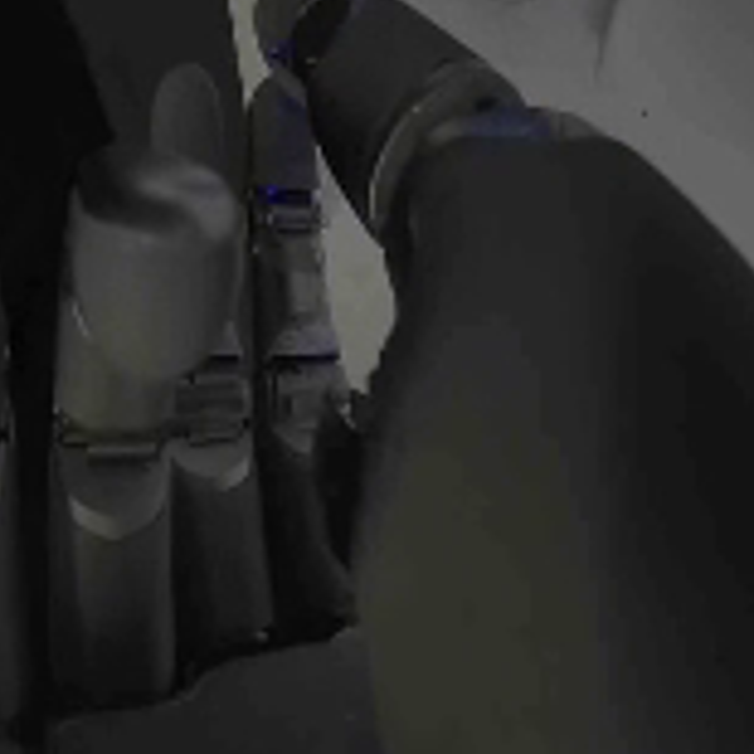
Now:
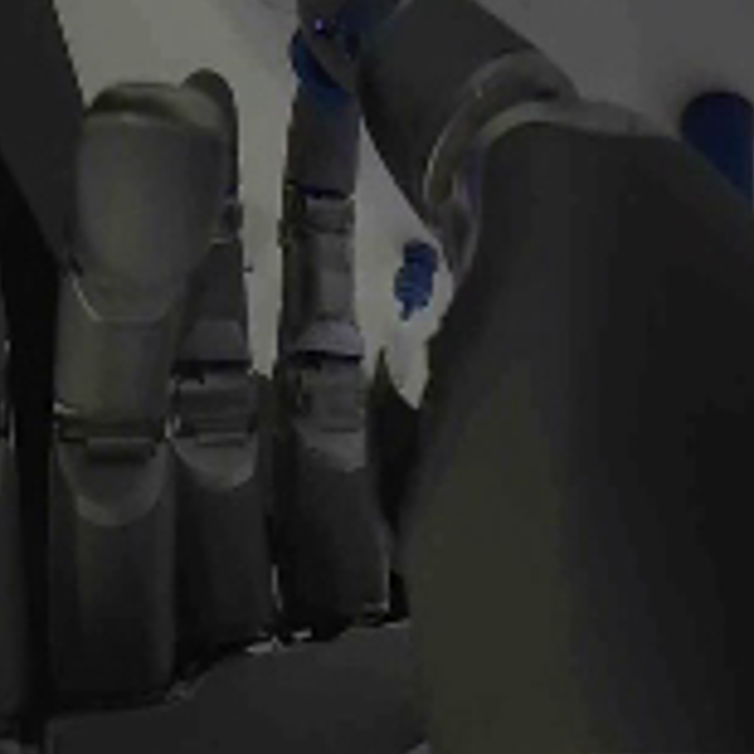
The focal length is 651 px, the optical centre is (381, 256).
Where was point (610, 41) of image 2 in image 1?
out of view
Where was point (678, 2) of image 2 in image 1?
out of view
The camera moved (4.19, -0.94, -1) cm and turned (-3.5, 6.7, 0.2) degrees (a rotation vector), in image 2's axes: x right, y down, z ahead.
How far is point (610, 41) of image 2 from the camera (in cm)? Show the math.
In image 1: out of view, so can't triangulate
Depth: about 12.5 cm
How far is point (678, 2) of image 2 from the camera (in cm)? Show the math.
In image 1: out of view, so can't triangulate
Depth: about 11.4 cm
